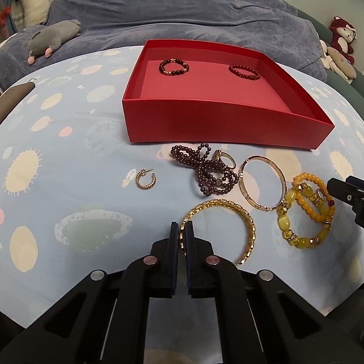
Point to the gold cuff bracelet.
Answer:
(239, 221)

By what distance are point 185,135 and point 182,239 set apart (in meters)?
0.094

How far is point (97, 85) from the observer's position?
228mm

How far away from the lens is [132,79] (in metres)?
0.148

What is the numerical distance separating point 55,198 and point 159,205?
103 millimetres

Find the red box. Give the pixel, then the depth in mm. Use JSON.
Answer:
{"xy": [209, 123], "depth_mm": 147}

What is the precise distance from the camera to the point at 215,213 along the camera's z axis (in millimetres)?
136

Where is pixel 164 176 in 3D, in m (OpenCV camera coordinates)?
(-0.015, -0.005, 0.150)

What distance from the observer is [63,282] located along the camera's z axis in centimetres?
9.6

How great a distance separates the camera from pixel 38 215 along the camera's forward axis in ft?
0.396

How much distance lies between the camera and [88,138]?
0.551 ft

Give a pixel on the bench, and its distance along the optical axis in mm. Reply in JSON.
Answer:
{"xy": [69, 174], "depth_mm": 145}

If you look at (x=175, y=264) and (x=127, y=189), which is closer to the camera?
(x=175, y=264)

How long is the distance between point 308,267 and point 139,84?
0.277 meters

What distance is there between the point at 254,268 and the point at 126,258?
0.325 feet

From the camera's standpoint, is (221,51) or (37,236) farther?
(221,51)

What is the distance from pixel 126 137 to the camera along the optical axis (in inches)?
6.69

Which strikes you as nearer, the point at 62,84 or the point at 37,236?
the point at 37,236

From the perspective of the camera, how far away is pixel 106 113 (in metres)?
0.189

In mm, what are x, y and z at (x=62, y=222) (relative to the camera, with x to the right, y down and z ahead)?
(-106, 35, 122)
